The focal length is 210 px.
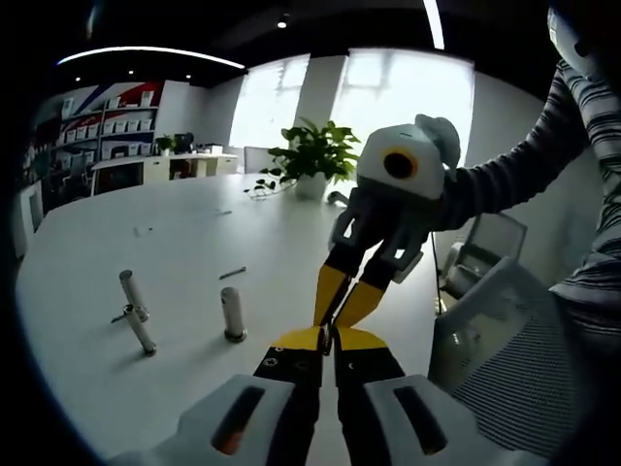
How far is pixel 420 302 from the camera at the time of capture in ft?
1.100

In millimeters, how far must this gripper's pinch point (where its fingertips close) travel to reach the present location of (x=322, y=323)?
21

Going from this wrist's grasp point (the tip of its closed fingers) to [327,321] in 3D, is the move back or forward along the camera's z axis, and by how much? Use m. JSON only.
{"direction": "forward", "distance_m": 0.022}

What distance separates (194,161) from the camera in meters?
3.012

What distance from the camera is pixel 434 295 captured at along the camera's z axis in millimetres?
362

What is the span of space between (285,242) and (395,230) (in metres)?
0.325

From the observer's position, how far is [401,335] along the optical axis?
0.831 ft

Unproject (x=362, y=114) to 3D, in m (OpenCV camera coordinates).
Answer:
(0.510, -1.629, 2.341)

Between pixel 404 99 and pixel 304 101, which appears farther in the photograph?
pixel 304 101

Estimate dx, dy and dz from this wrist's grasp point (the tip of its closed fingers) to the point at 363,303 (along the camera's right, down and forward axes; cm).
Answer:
(2.4, -1.3, 2.1)

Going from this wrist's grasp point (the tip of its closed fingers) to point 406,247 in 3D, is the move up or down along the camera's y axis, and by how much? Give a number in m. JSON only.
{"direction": "up", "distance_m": 0.051}

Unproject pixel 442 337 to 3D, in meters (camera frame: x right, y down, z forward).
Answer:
(0.191, 0.160, 0.262)

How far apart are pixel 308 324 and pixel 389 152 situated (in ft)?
0.714

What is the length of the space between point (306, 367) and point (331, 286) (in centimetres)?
7.9

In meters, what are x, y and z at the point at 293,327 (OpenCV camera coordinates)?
(-0.038, 0.113, 0.238)

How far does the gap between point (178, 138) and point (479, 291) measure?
3972 millimetres

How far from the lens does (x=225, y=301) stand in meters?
0.175

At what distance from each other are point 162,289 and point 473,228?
1.734 metres

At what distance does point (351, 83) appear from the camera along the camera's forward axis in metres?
2.274

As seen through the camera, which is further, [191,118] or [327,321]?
[191,118]

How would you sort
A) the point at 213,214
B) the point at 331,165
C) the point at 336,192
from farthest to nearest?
1. the point at 336,192
2. the point at 331,165
3. the point at 213,214

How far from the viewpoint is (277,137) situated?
3128 millimetres

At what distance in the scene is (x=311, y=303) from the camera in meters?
0.289

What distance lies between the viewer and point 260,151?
1671 mm

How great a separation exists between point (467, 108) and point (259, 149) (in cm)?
242.8

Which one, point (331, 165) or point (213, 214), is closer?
point (213, 214)

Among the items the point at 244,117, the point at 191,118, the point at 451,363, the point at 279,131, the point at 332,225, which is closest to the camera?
the point at 451,363
